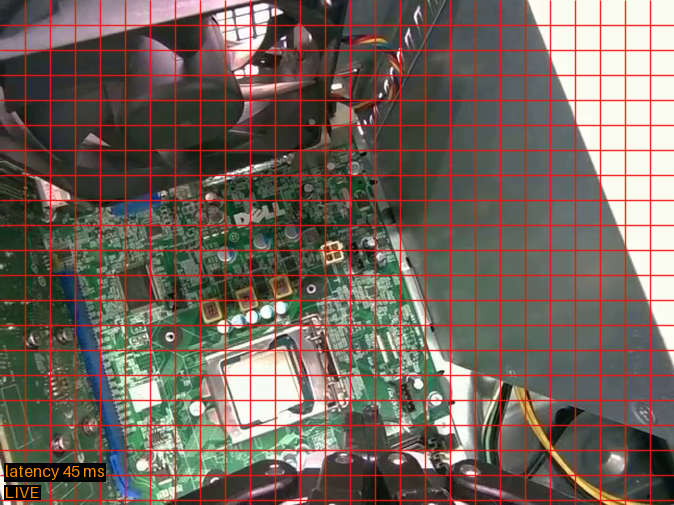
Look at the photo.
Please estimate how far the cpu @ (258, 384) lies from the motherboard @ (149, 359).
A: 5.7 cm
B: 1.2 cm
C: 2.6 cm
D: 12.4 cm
A
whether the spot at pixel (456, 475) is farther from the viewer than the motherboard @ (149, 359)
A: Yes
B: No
B
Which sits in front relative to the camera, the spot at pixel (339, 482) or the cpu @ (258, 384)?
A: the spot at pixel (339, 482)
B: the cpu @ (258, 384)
A
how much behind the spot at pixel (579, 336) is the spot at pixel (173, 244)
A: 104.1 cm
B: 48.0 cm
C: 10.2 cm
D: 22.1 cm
C
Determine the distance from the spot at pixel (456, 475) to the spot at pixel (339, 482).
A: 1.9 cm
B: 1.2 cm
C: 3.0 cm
C
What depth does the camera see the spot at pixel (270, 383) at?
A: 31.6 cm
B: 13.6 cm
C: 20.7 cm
C
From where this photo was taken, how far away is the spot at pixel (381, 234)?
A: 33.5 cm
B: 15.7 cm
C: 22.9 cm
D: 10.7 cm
C
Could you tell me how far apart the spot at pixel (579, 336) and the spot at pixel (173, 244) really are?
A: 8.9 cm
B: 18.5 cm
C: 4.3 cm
B
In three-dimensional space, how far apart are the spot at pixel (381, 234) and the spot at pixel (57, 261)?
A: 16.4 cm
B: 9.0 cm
A
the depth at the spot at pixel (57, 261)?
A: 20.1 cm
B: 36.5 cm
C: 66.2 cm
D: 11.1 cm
A
